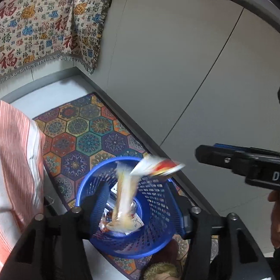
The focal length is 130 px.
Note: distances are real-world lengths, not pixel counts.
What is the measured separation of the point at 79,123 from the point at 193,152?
58.5 cm

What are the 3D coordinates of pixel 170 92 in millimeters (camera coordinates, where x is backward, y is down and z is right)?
(-415, -160, 102)

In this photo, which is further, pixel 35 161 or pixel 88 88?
pixel 88 88

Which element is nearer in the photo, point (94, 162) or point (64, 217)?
point (64, 217)

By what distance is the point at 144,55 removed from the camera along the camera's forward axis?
16.12 inches

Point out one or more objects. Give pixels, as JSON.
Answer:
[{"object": "falling yellow plastic snack wrapper", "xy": [124, 194]}]

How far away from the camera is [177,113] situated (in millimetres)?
435

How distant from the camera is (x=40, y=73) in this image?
2.126ft

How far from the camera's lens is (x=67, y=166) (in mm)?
514

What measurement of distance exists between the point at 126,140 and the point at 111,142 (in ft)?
0.263

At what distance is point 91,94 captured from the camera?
2.719 ft

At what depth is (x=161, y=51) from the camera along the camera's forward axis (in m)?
0.354

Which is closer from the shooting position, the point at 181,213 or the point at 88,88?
the point at 181,213

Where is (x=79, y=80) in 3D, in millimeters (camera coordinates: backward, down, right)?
(-896, -483, -476)

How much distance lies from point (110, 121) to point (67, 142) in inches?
10.65

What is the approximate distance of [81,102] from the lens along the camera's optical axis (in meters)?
0.760

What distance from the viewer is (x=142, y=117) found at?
0.580 metres

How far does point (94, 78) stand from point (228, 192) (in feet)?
2.993
